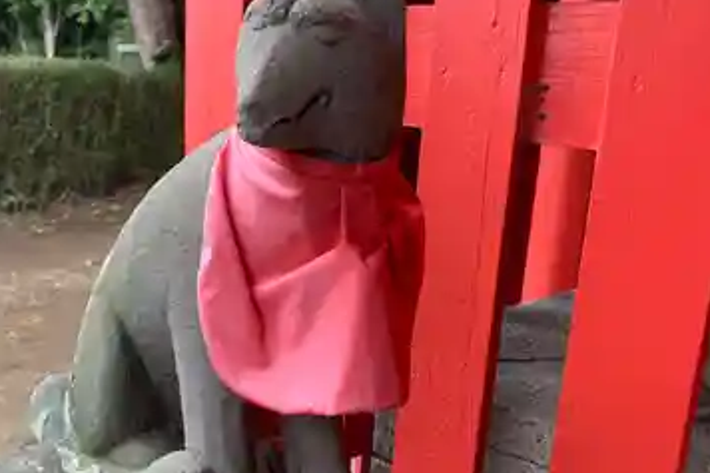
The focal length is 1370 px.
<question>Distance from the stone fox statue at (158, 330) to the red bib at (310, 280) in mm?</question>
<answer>I'd say 156 mm.</answer>
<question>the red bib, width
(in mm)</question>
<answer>Just about 176 mm.</answer>
